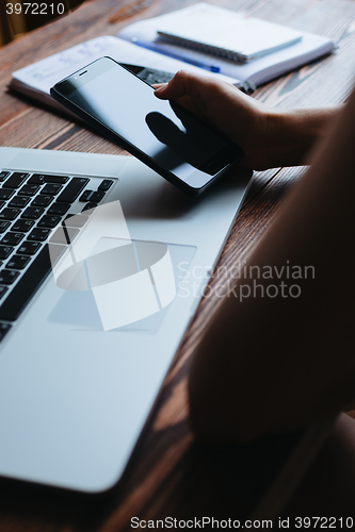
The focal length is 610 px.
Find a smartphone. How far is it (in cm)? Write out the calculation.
Pixel: (148, 126)
Endpoints: (69, 77), (223, 172)
Span in the image = sqrt((223 - 69)**2 + (172 - 77)**2) = 181 px
True span ~ 14.1 cm
Distance = focal length * true span / span in the image = 610 * 14.1 / 181 = 47.5 cm
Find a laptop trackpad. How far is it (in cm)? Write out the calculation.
Pixel: (125, 286)
Endpoints: (48, 317), (192, 259)
Span in the image = sqrt((192 - 48)**2 + (317 - 259)**2) = 155 px
True span ~ 9.9 cm
Distance = focal length * true span / span in the image = 610 * 9.9 / 155 = 39.0 cm
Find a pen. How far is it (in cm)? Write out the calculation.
Pixel: (177, 55)
Endpoints: (131, 39), (220, 70)
Span in the image = sqrt((220 - 131)**2 + (70 - 39)**2) = 94 px
True span ~ 9.7 cm
Distance = focal length * true span / span in the image = 610 * 9.7 / 94 = 62.9 cm
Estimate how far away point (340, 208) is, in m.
0.265
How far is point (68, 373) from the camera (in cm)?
35.2
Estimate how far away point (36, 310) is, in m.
0.386
